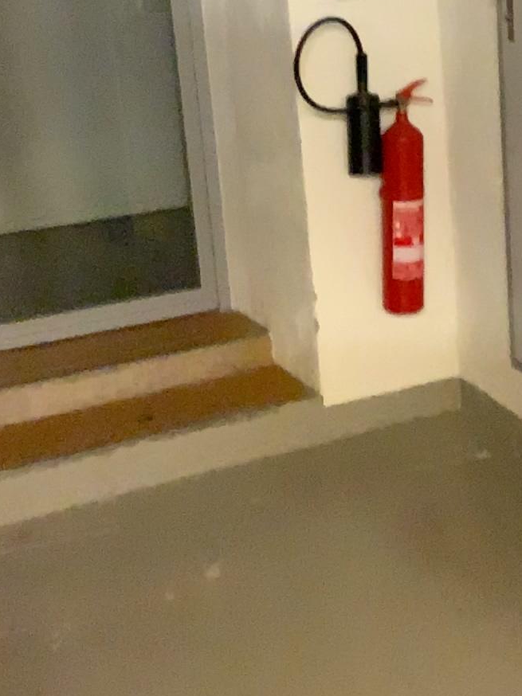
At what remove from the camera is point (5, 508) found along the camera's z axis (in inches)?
149

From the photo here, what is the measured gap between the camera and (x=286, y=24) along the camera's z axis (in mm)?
3844

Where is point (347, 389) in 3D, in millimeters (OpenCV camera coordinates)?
(283, 135, 4224)

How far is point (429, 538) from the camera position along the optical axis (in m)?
3.53

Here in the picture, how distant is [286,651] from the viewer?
3.03 metres

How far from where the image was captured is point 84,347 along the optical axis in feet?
14.8

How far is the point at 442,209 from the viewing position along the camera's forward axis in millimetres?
4156

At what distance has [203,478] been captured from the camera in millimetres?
4035

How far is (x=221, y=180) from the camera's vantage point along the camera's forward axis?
4529mm

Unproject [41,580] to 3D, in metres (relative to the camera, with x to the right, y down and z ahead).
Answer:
(-0.58, 0.62, 3.50)

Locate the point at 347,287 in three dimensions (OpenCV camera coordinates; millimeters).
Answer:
(276, -195, 4107)

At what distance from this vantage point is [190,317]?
15.5 feet
